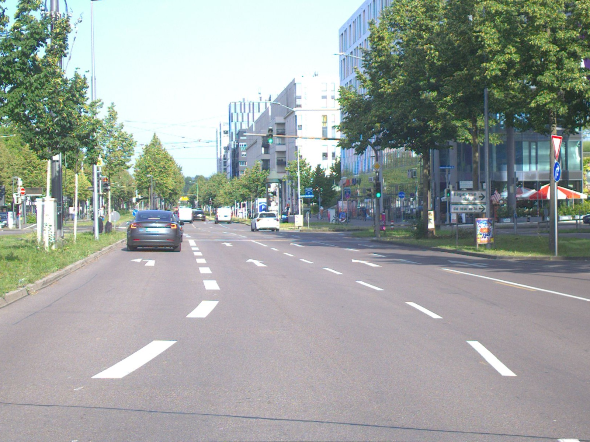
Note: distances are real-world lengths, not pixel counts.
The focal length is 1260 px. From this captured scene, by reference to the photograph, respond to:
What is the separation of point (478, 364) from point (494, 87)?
97.9 ft

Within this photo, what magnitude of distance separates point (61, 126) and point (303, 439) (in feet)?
93.8

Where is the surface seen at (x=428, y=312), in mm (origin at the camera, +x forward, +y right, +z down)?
(17197, 1818, 1242)

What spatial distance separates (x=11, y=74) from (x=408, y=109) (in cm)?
3489

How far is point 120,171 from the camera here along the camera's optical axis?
6919 centimetres

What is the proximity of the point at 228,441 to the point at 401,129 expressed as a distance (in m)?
53.0

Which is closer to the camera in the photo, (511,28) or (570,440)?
(570,440)

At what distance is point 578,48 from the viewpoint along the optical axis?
37.9 m

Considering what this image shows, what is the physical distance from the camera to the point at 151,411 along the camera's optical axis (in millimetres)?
8729

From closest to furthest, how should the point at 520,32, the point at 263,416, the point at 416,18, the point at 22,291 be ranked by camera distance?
1. the point at 263,416
2. the point at 22,291
3. the point at 520,32
4. the point at 416,18

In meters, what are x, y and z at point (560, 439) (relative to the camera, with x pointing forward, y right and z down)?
(7.76, 1.63, 1.34)

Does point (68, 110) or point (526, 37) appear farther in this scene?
point (526, 37)

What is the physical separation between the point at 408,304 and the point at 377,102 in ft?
140

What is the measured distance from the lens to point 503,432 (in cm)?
808

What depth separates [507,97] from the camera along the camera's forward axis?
46.6 meters

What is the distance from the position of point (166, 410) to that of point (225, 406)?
0.43 meters

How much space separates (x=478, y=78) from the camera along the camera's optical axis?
40.5 m

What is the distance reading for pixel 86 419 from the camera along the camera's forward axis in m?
8.38

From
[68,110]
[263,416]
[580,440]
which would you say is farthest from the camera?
[68,110]

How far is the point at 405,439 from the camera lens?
7819 mm

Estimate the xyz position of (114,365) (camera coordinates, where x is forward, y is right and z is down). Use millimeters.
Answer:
(11163, -1595, 1272)

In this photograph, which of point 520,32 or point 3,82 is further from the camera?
point 520,32

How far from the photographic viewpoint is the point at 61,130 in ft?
117
